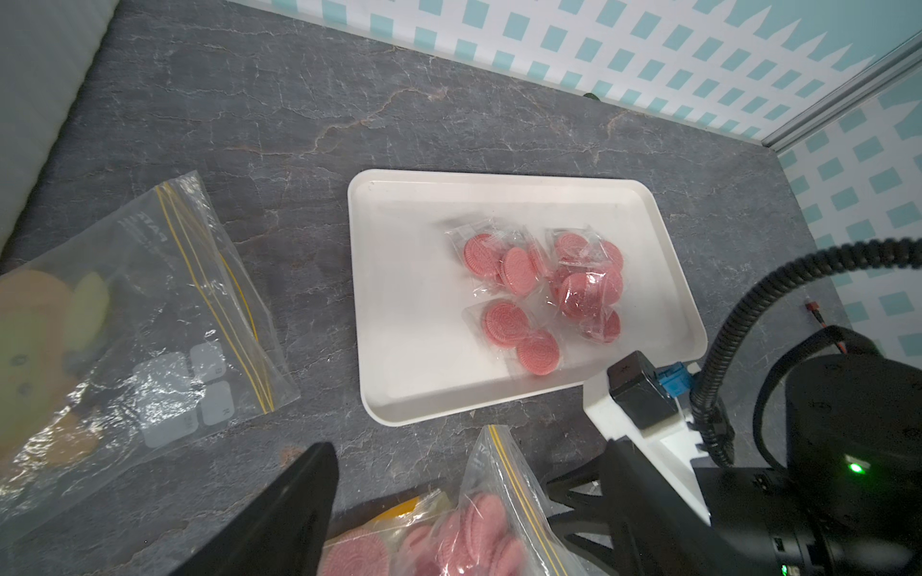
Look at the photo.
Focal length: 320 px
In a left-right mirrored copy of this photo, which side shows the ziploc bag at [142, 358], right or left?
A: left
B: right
B: right
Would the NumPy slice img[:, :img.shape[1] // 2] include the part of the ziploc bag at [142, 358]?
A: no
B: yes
B: yes
